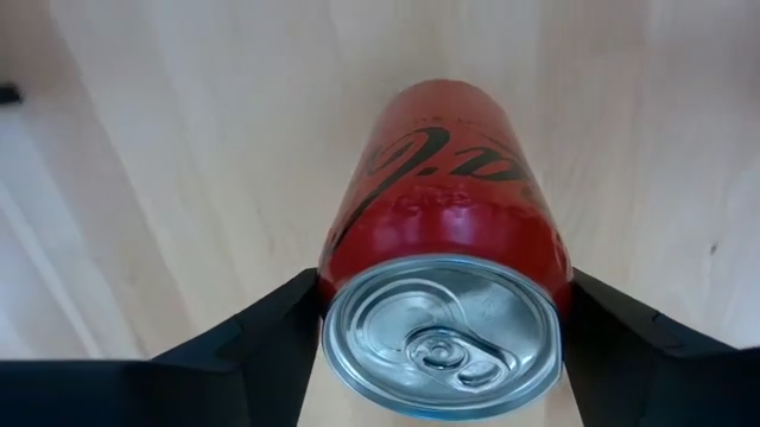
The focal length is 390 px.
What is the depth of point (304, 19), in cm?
18.1
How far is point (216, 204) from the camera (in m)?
0.223
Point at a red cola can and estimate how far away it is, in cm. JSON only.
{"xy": [444, 265], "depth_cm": 7.3}
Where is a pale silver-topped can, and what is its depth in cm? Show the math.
Location: (442, 343)
Edge pixels: (322, 336), (559, 336)
Size in pixels = 559 − 322 = 237 px
Real size ≈ 5.1 cm
Distance = focal length × real size / size in pixels = 390 × 5.1 / 237 = 8.4 cm
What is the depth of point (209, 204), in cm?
22.4
